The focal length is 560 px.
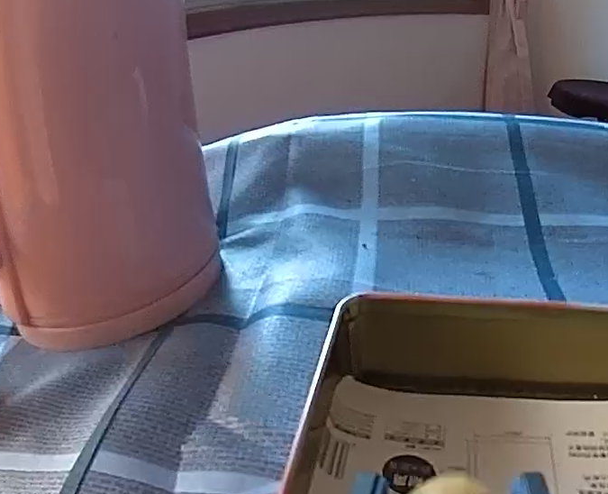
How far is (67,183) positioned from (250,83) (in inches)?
44.32

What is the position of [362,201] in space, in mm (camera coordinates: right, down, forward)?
(37, -30, 359)

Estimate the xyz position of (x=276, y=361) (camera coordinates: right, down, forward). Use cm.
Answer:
(-1.3, 5.0, 24.5)

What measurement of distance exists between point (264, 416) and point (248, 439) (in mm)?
14

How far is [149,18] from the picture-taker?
0.259 metres

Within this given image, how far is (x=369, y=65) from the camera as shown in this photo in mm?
1672

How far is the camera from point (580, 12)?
214.5 cm

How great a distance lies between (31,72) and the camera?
0.229 metres

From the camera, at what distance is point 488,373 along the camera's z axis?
0.208 meters

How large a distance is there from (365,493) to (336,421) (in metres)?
0.094

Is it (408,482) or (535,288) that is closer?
(408,482)

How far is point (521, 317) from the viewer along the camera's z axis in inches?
7.58

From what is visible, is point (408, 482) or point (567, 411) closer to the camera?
point (408, 482)

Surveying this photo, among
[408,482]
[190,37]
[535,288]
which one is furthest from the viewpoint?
[190,37]

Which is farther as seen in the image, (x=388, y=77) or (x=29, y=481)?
(x=388, y=77)

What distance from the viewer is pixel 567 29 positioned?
221.3 centimetres

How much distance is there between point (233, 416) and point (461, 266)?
162 mm

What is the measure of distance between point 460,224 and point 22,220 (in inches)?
9.95

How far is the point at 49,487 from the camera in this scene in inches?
7.24

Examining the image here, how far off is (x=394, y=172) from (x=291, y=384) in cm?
18.4

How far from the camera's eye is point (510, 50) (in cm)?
217.9

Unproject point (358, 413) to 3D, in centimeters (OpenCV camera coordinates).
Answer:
(2.0, 6.3, 20.2)

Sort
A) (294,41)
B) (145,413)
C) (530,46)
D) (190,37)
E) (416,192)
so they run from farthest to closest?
(530,46) → (294,41) → (190,37) → (416,192) → (145,413)
